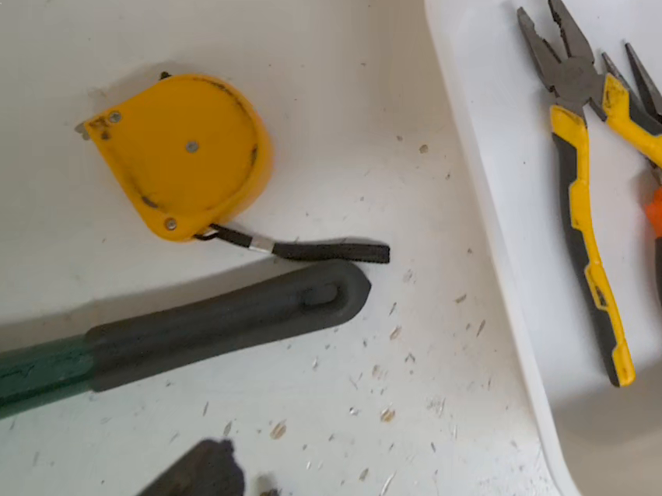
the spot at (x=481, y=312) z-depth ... 24 centimetres
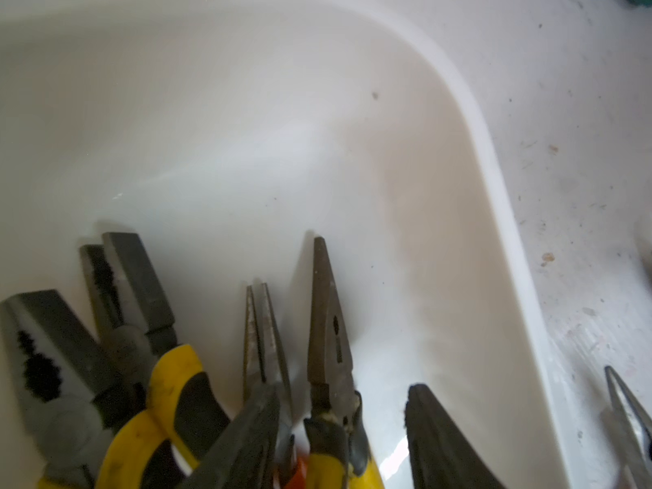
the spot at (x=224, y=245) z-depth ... 13 centimetres
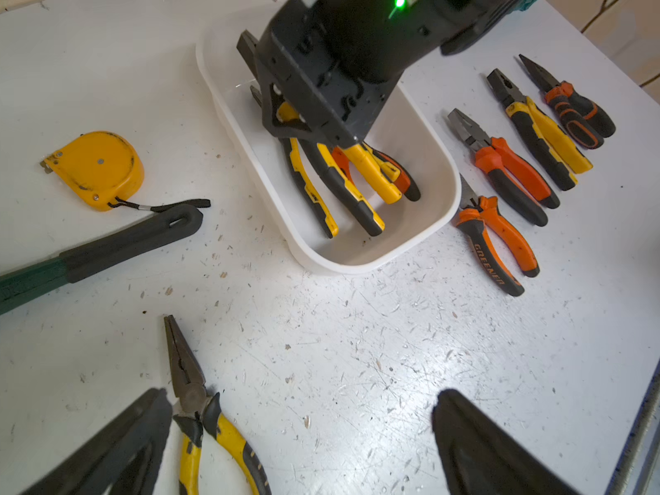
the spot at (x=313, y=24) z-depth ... 15 centimetres
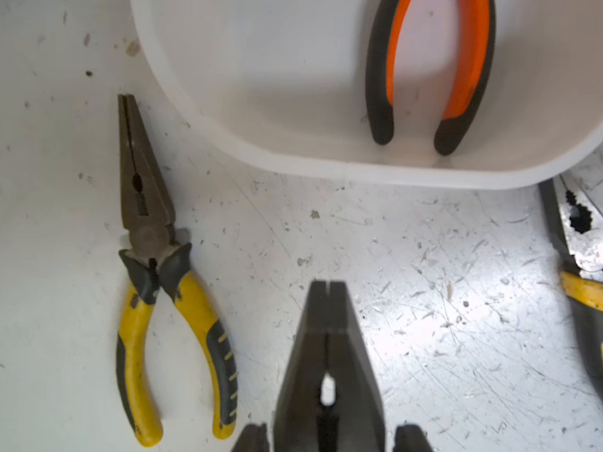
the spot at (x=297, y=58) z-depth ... 17 centimetres
